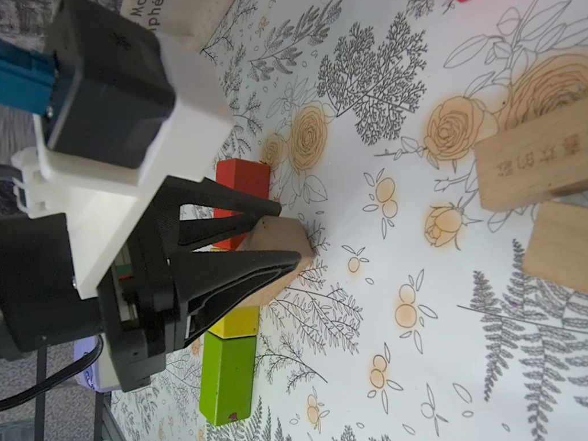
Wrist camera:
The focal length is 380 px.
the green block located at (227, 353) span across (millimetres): 38
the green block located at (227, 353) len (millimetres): 61
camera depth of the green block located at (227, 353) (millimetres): 282
